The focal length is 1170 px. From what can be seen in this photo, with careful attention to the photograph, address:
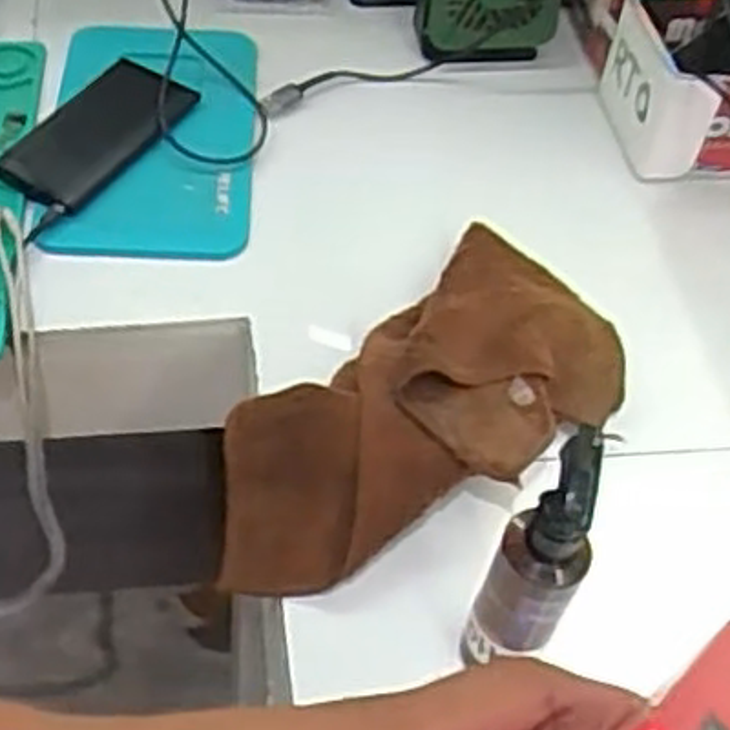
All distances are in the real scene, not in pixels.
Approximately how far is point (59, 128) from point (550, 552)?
0.460 meters

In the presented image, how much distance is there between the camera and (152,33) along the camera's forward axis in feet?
2.706

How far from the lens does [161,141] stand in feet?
2.508

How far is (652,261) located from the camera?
2.635ft

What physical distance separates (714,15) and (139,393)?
0.452 m

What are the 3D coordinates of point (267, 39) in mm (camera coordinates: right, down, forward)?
(-73, -244, 858)

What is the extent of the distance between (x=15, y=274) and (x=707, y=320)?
1.459 ft

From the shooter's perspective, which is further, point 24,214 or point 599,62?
point 599,62

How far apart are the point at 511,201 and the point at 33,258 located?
32.9 cm

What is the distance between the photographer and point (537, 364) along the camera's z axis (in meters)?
0.624

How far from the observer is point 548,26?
2.684ft

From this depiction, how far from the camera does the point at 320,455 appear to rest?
2.009 ft

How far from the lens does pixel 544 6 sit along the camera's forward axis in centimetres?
80.8

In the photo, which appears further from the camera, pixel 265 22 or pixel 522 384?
pixel 265 22

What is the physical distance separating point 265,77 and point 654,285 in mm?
306

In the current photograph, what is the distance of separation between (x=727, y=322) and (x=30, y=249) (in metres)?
0.451

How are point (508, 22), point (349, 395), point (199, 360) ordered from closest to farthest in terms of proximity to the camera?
point (349, 395) → point (199, 360) → point (508, 22)

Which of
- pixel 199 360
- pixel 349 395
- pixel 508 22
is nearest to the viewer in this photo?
pixel 349 395

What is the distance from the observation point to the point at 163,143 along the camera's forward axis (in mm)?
763

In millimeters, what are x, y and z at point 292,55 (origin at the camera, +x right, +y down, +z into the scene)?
(-52, -225, 836)

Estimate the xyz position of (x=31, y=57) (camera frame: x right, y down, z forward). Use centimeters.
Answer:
(-23.8, -21.9, 81.0)

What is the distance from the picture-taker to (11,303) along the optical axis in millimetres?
673

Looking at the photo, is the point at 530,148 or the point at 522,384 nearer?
the point at 522,384
